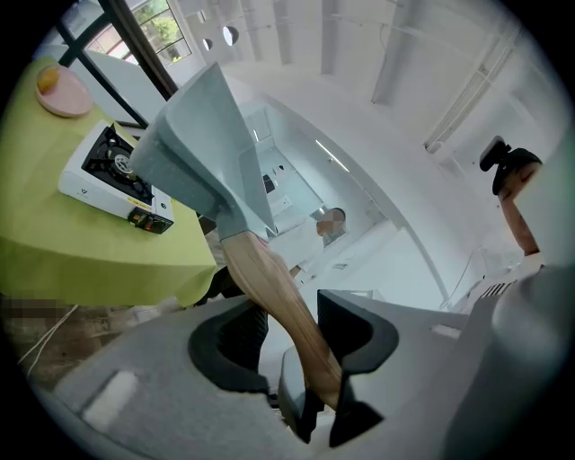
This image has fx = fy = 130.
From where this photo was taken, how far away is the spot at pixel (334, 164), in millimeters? 3250 millimeters
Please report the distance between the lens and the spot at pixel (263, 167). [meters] 3.817 meters
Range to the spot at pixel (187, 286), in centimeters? 48.8 centimeters
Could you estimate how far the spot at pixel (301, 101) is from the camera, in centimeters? 174.2 centimeters
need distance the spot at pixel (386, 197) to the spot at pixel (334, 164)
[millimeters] 2406 millimeters
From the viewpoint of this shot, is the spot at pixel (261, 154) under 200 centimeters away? no
